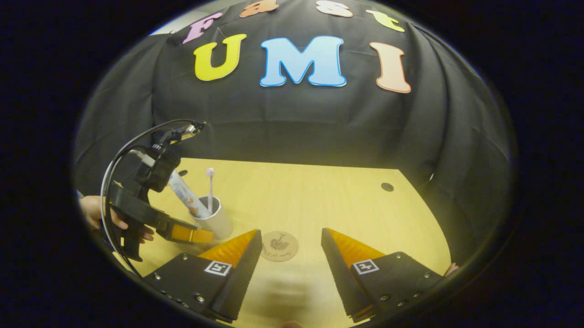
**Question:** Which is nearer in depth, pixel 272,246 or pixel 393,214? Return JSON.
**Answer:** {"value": "pixel 272,246"}

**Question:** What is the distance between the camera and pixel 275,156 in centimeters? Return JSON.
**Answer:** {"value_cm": 68}

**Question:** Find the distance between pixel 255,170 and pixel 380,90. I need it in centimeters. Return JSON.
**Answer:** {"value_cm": 64}

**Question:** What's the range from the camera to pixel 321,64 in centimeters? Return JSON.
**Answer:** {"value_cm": 43}

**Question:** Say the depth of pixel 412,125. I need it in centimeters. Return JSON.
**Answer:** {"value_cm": 47}

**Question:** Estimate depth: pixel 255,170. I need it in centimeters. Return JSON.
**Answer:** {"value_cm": 56}

